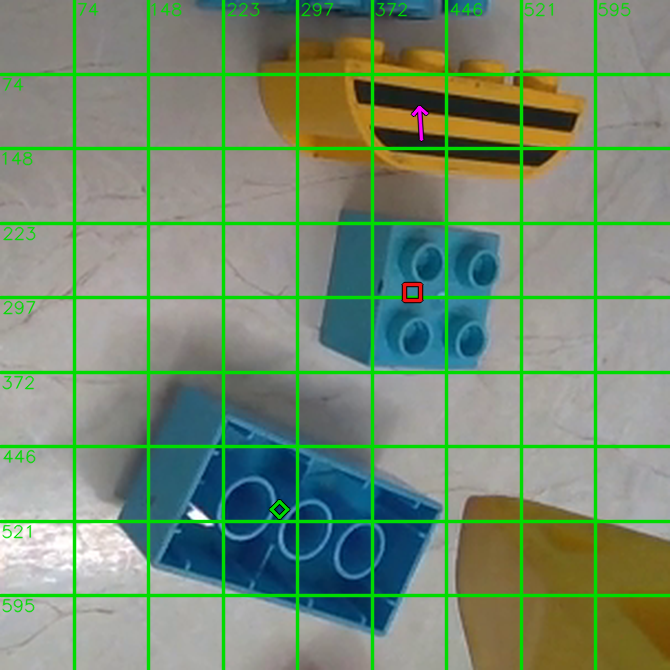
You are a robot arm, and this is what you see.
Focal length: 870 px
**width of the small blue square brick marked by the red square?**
3.6 centimeters

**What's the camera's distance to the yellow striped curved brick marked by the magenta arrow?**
16.5 centimeters

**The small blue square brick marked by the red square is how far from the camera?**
18.6 centimeters

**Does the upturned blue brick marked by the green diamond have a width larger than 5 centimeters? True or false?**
false

